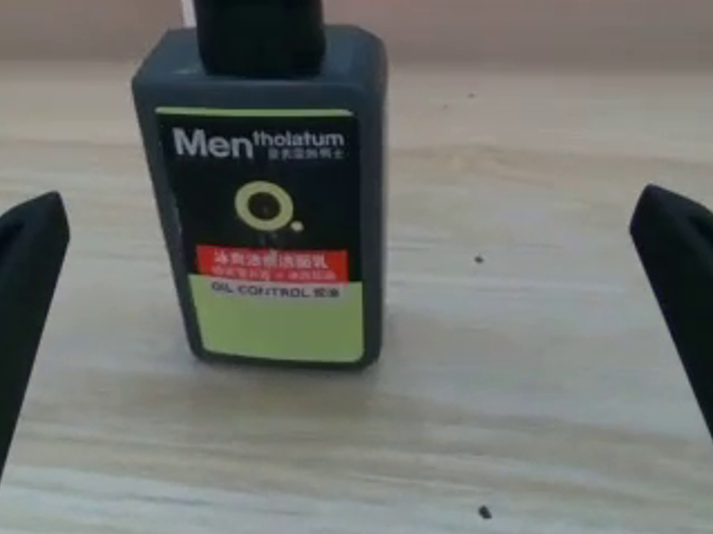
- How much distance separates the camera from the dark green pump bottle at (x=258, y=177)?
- approx. 7.8 inches
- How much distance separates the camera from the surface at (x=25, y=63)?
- approx. 17.8 inches
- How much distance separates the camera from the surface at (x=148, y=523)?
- approx. 8.2 inches
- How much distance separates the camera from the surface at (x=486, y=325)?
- approx. 10.5 inches
